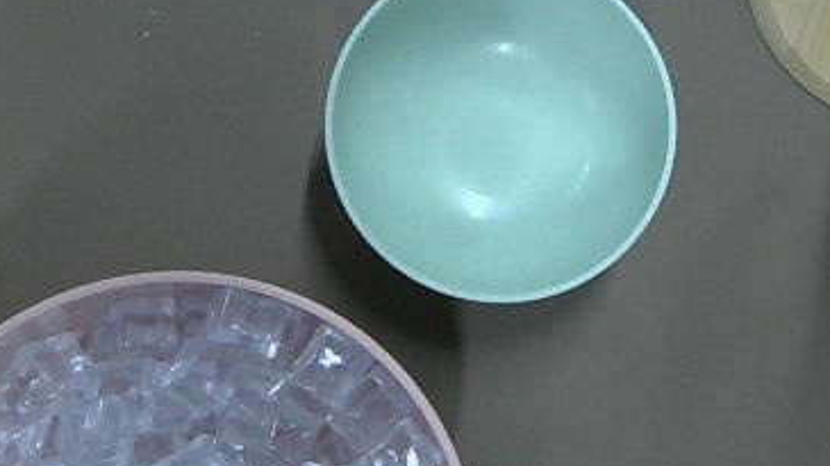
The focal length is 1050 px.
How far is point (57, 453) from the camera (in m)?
0.364
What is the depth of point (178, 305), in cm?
35.7
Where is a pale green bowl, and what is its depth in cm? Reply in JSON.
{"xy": [501, 103], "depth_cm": 44.8}
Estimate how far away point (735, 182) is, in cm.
46.5
